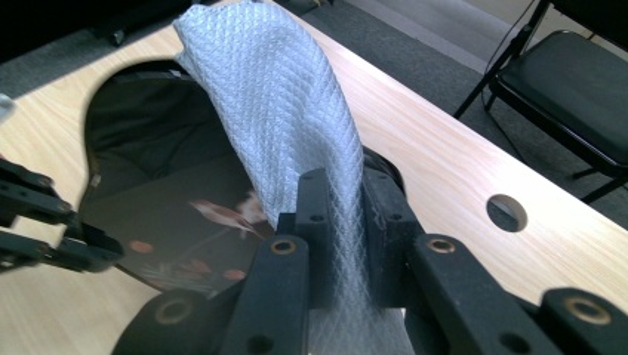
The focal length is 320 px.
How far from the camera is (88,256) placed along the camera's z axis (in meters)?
0.219

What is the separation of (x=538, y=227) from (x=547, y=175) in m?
1.041

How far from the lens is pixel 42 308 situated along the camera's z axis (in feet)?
0.968

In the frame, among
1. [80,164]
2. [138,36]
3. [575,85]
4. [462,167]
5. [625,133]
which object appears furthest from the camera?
[138,36]

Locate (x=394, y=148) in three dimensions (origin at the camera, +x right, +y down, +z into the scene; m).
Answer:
(0.107, -0.038, 0.425)

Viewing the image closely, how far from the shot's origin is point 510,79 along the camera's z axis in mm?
893

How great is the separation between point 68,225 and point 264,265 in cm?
23.5

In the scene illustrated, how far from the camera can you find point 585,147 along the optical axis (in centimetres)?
82.9

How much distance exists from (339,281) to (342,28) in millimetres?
1694

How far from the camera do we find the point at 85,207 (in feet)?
0.658

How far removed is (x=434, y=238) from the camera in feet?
0.234

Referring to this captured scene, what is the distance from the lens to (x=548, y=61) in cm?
92.4

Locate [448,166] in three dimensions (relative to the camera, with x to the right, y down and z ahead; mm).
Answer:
(175, -14, 418)

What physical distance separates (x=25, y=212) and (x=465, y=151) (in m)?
0.460

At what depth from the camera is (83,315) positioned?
0.968ft

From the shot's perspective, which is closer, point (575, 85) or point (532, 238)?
point (532, 238)

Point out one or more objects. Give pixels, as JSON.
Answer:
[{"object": "cloth", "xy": [274, 111]}]

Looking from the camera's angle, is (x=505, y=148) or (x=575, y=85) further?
(x=505, y=148)
